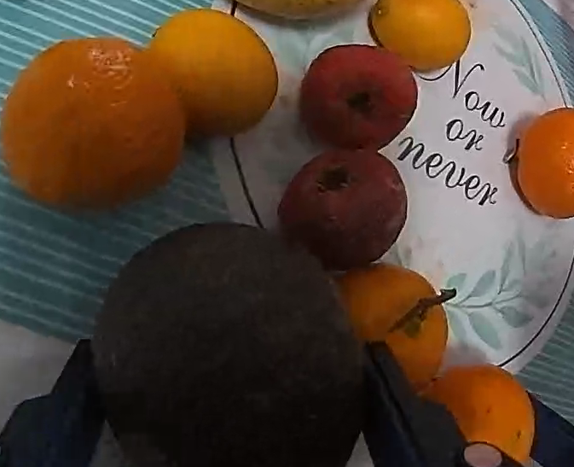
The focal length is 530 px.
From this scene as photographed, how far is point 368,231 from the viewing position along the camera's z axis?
134mm

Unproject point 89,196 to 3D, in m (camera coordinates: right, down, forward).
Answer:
(-0.039, -0.007, 0.100)

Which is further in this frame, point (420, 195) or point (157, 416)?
point (420, 195)

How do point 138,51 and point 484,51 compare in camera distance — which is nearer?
point 138,51

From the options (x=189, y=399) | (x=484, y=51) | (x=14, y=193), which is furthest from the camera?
(x=484, y=51)

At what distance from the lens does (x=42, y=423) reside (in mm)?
83

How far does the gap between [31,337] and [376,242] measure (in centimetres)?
9.1

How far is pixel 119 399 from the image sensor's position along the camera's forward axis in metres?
0.090

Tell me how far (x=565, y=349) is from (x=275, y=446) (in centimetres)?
18.7

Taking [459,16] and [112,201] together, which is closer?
[112,201]

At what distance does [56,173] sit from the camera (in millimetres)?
93

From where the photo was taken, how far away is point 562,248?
0.223 meters

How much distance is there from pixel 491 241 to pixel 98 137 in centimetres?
15.7

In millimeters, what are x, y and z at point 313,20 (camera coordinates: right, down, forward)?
(10, -72, 168)

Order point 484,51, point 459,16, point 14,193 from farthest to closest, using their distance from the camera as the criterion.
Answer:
1. point 484,51
2. point 459,16
3. point 14,193

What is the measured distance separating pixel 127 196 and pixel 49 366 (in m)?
0.049

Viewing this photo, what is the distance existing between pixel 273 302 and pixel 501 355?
0.457 ft

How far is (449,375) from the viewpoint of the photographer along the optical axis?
153 millimetres

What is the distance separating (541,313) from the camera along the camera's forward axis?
0.209 meters

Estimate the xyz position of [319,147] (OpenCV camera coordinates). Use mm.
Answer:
(10, -27, 161)

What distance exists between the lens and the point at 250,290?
0.092 m

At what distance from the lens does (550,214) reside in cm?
19.7
